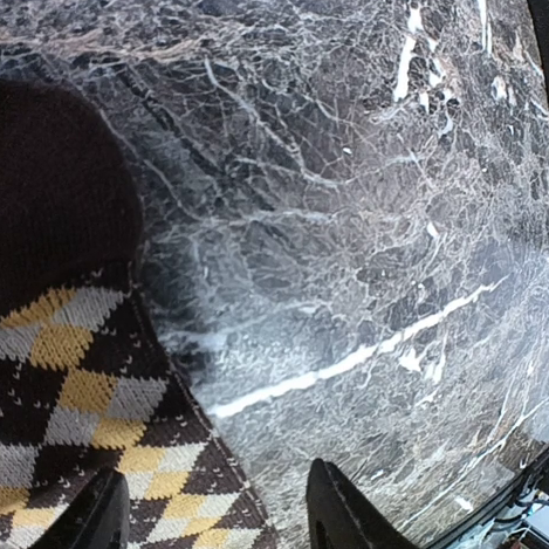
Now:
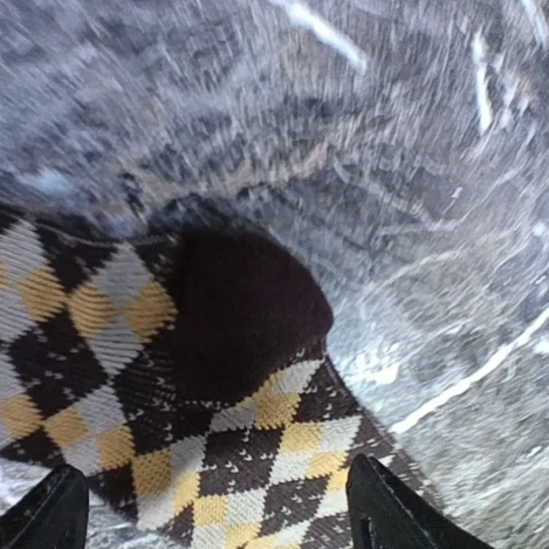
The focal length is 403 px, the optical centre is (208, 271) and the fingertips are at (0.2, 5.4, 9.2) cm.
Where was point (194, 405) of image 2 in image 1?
out of view
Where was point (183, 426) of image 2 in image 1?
out of view
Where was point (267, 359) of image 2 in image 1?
[51, 269]
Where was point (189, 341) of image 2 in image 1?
out of view
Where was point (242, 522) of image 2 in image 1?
[6, 484]
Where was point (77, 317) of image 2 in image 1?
out of view
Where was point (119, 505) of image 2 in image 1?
out of view
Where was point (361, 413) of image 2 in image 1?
[169, 378]
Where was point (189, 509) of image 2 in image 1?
out of view
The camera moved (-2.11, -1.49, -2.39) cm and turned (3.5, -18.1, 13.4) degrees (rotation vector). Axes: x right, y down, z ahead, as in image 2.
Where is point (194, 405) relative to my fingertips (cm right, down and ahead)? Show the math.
Same point in image 1: out of view, so can't triangulate
Depth by eye ≈ 11.0 cm
Right of the camera = (x - centre x) * depth / focal length = (194 - 208) * 11.0 / 403 = -0.4 cm
Down from the camera = (y - centre y) * depth / focal length = (405 - 271) * 11.0 / 403 = 3.7 cm
From the fingertips = (right, down, depth) - fingertips = (-0.4, 3.7, 11.0) - (0.2, 5.4, 9.2) = (-0.6, -1.7, 1.8) cm
Would the fingertips close on that exact spot? no
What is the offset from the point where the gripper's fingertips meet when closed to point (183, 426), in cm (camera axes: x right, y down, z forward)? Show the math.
Same point in image 1: out of view, so can't triangulate
Depth by eye ≈ 10.9 cm
Right of the camera ≈ -0.7 cm
Down from the camera ≈ 4.4 cm
From the fingertips = (right, down, depth) - fingertips = (-0.7, 4.4, 10.9) - (0.2, 5.4, 9.2) = (-0.9, -1.0, 1.7) cm
Would the fingertips close on that exact spot? no
